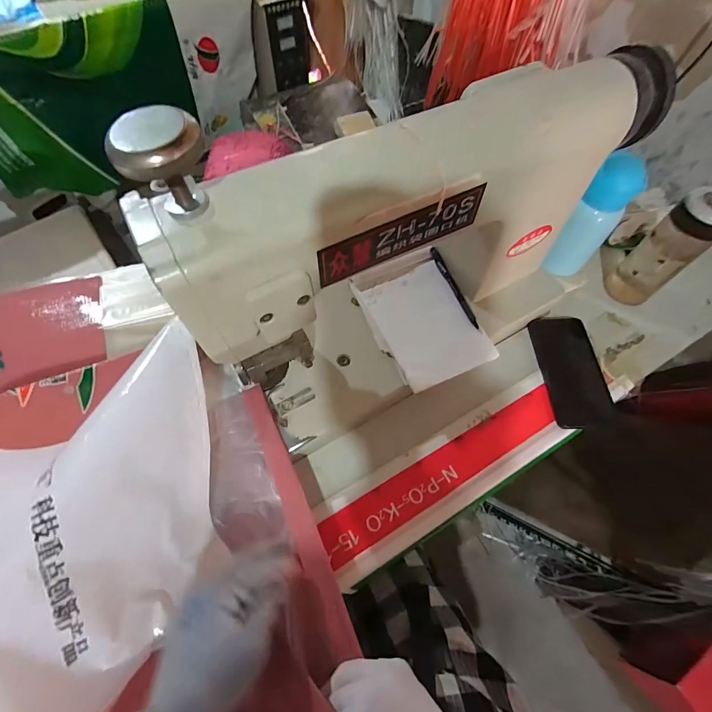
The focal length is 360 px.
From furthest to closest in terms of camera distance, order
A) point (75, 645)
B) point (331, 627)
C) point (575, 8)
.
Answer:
1. point (575, 8)
2. point (331, 627)
3. point (75, 645)

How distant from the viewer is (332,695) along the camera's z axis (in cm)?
29.5

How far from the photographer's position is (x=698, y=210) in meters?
0.45

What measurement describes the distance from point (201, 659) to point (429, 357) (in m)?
0.36

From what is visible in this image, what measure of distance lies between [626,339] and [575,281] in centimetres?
12.5

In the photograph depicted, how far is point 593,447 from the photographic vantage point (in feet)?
2.97

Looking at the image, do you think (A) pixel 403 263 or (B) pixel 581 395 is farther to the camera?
(B) pixel 581 395

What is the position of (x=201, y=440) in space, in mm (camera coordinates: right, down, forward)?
(-160, 88, 377)

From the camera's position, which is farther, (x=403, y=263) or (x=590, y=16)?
(x=590, y=16)

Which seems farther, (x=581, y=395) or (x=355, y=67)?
(x=355, y=67)

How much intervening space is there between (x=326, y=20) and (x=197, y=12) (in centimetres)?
58.0

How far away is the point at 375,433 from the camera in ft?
1.56

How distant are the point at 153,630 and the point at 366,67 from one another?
5.310ft

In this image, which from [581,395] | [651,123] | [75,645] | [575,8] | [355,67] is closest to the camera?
[75,645]

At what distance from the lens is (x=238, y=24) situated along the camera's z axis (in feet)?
3.85

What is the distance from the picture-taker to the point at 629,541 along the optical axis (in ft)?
2.62

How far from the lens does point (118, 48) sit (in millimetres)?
1071

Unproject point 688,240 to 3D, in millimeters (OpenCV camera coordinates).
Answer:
(430, -149, 471)

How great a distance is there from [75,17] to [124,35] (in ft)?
0.38

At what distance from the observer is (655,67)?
14.28 inches

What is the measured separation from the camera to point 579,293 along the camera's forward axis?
0.59 meters

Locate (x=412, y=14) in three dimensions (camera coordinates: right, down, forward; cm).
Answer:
(16.2, -98.5, 105.0)

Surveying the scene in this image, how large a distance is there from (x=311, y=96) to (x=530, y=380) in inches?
52.29
